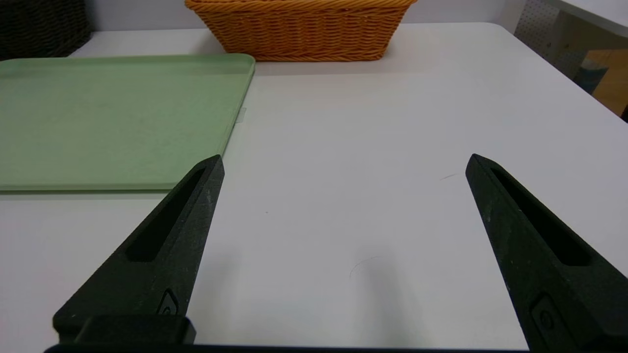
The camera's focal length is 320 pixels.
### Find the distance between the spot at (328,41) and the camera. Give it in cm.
42.6cm

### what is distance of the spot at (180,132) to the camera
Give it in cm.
32.8cm

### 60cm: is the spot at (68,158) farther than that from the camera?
no

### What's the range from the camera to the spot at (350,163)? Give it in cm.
28.8cm

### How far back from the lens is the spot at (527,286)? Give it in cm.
7.8cm

